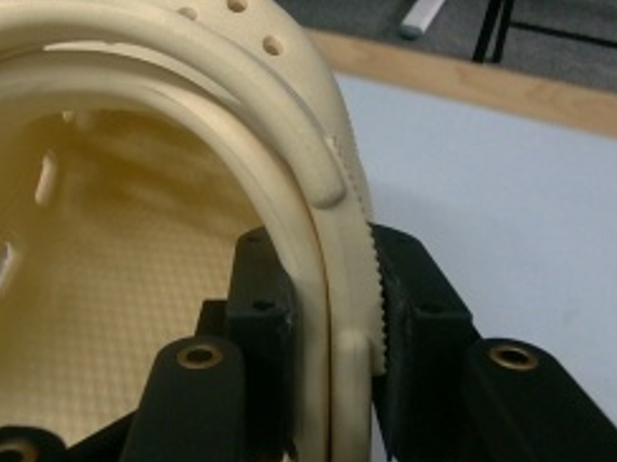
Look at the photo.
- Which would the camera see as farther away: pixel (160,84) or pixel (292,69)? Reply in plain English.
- Pixel (292,69), by depth.
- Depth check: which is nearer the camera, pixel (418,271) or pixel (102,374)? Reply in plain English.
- It's pixel (418,271).
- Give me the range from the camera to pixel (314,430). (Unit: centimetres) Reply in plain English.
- Looks like 8 centimetres.
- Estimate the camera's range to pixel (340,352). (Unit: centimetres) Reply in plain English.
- Maybe 8 centimetres.
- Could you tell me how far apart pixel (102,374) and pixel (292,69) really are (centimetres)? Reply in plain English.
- Best guess: 10 centimetres.
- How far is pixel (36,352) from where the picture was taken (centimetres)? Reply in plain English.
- It's 15 centimetres away.
